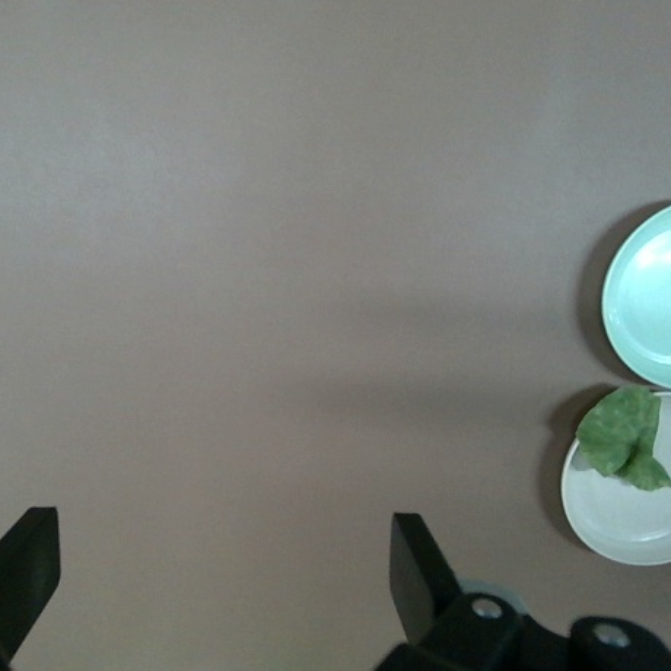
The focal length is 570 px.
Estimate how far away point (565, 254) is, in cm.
59.2
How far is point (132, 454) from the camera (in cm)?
63.4
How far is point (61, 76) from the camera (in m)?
0.571
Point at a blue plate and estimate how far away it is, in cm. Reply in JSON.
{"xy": [662, 285], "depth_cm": 58.7}
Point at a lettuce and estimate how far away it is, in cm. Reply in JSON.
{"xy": [617, 429], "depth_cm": 57.7}
